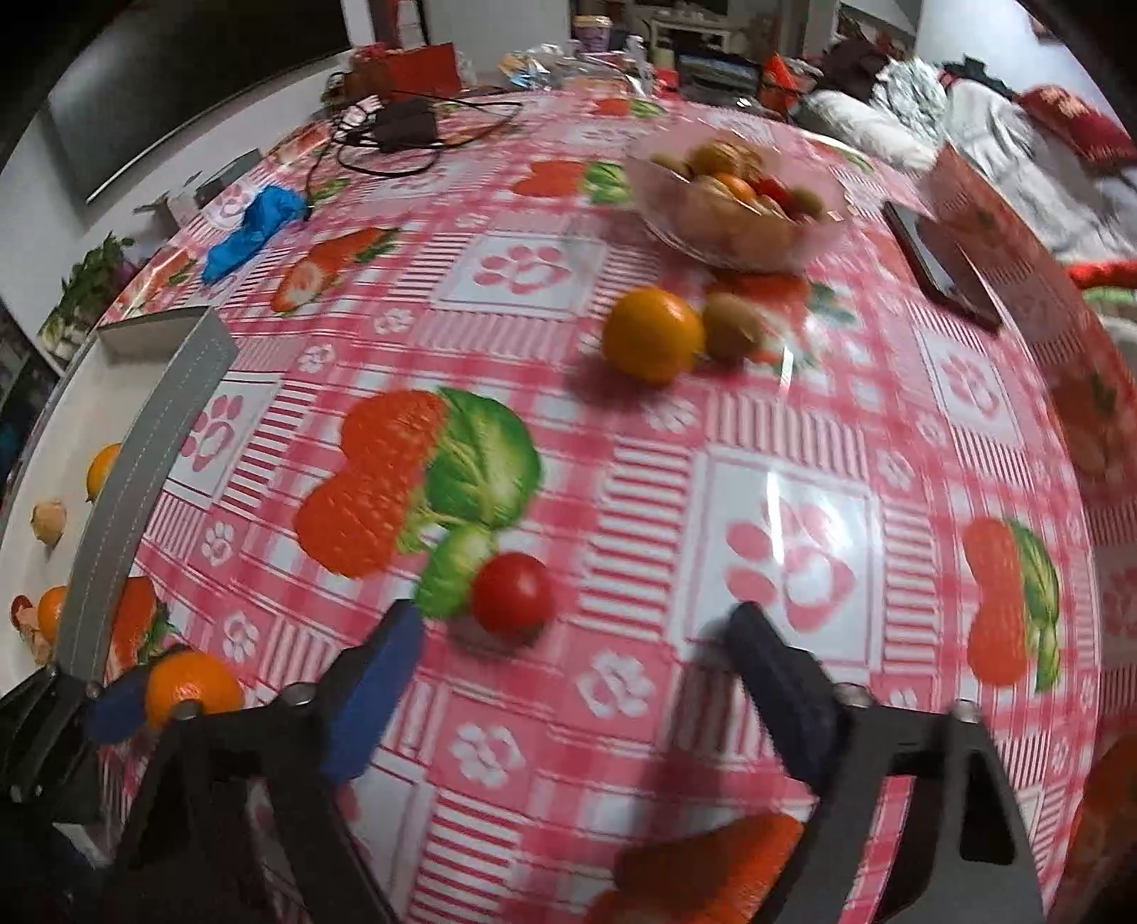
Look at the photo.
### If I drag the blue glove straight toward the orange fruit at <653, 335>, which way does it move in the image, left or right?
right

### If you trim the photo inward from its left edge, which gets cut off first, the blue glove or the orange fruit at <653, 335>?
the blue glove

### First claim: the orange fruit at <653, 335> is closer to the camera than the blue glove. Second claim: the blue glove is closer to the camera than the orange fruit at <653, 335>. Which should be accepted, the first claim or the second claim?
the first claim

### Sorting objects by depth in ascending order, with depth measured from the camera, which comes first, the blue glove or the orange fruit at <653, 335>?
the orange fruit

